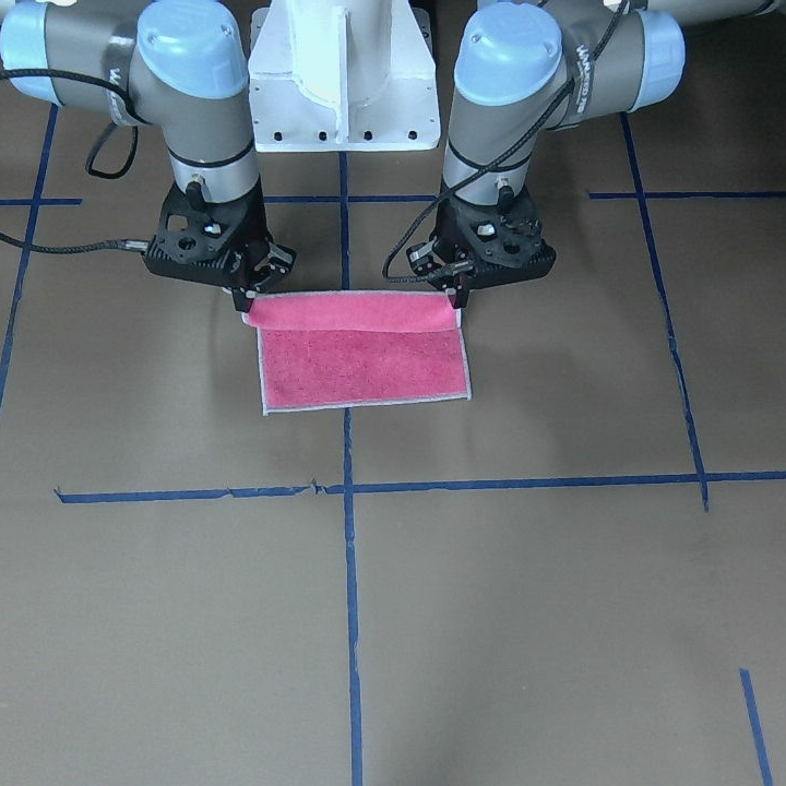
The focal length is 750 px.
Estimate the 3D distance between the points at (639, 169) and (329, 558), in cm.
67.4
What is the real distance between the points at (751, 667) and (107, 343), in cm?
79.3
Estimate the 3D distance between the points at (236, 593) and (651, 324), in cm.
58.4
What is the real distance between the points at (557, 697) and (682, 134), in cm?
78.2
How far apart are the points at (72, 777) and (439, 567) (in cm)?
40.2
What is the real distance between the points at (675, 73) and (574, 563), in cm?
48.5
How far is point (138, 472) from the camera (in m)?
0.83
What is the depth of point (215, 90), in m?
0.58
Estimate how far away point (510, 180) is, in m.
0.66
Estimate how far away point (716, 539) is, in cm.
82.6
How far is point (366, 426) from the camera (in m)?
0.86
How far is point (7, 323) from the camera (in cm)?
89.5
